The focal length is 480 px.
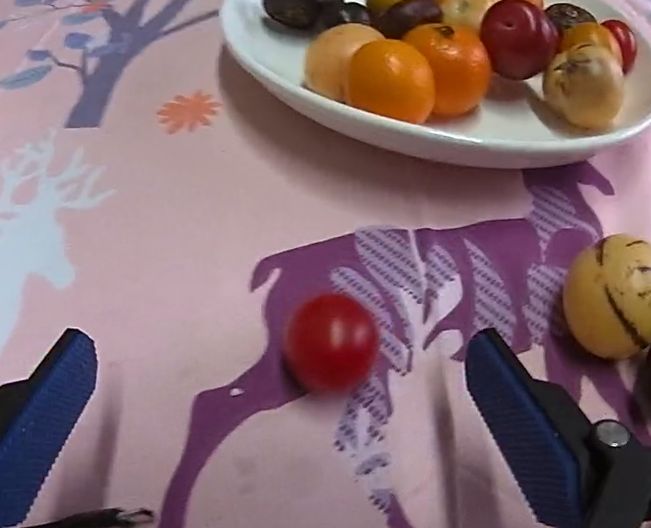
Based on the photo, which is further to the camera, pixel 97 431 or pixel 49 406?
pixel 97 431

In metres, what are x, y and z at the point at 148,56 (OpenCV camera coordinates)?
(-0.110, -0.128, 0.260)

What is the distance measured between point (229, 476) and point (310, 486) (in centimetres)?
2.4

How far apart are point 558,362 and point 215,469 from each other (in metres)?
0.116

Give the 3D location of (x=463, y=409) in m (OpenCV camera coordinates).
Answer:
(0.044, 0.046, 0.140)

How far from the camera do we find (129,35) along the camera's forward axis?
11.00 inches

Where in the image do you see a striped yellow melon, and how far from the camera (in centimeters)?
[618, 295], 12.6 centimeters

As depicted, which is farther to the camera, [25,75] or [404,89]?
[25,75]

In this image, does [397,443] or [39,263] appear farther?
[39,263]

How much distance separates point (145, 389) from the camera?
14.3cm

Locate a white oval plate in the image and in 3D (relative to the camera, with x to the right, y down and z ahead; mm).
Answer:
(447, 141), at (43, -41, 155)

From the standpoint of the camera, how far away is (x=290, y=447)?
13.4cm

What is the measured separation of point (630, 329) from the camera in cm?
12.6

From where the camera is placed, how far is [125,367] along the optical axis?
14.7 centimetres

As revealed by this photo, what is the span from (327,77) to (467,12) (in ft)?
0.298

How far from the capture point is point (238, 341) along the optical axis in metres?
0.154

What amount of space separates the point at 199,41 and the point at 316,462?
249 mm

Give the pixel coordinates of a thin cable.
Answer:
(69,522)

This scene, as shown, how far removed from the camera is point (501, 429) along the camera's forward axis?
97 millimetres

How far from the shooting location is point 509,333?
0.154 meters

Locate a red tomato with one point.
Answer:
(331, 343)
